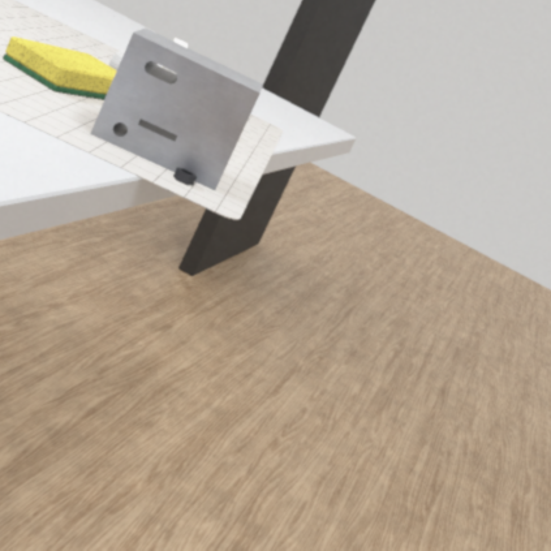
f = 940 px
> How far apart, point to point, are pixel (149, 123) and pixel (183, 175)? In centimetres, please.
7
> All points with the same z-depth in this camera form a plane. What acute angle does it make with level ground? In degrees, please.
73
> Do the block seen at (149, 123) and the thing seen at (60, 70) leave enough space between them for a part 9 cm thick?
No.
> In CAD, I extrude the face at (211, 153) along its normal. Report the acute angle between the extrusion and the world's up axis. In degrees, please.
90
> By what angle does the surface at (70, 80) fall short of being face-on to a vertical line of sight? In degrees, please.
88
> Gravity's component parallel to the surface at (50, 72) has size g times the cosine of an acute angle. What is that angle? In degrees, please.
1
